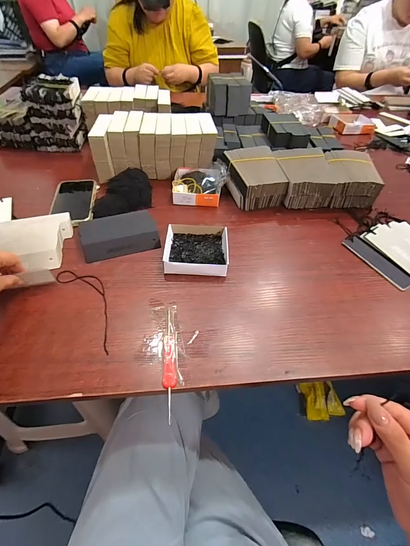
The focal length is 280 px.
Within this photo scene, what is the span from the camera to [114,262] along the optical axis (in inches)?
18.35

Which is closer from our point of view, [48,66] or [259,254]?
[259,254]

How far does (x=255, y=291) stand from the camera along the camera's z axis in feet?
1.44

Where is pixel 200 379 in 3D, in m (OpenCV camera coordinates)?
(-0.005, 0.129, 0.338)

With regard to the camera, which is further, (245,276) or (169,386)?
(245,276)

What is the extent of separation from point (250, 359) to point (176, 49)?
1.42m

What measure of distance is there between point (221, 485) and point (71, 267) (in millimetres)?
411

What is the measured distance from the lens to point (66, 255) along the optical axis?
0.47 metres

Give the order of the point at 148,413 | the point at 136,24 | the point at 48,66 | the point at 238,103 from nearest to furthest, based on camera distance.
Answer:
the point at 148,413
the point at 238,103
the point at 136,24
the point at 48,66

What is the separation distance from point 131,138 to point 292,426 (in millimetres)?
1025

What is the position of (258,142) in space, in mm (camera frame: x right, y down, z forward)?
(128, -311, 644)

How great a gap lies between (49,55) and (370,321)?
2.56m

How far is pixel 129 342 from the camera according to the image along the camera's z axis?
0.36 metres

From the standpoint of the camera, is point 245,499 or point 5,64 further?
point 5,64

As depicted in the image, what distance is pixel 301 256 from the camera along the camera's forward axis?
1.626 feet

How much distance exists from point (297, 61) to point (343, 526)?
259.2 centimetres

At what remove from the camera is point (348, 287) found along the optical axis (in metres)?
0.45

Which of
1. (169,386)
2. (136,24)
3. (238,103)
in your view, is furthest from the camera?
(136,24)

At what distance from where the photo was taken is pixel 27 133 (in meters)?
0.69

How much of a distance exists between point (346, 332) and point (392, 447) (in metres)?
0.18

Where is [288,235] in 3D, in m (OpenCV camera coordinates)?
(0.162, -0.074, 0.532)

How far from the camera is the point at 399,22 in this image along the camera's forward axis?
1.26m

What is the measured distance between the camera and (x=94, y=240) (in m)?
0.46
